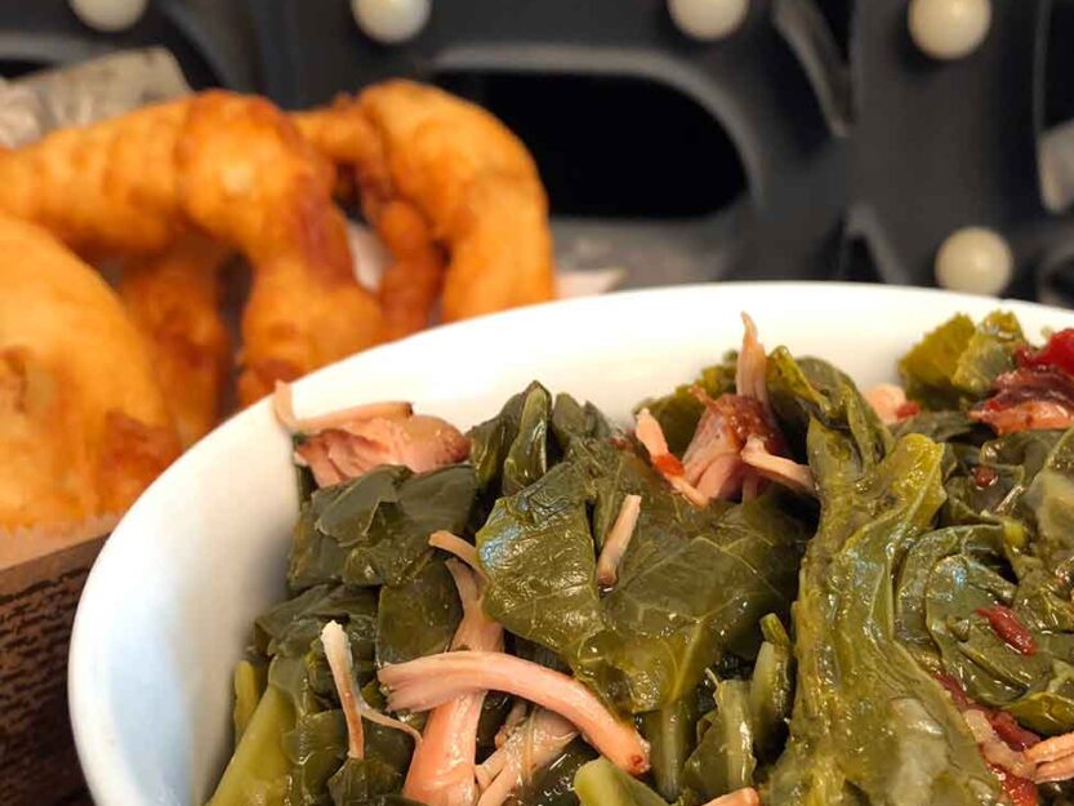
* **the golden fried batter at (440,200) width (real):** 2.9 centimetres
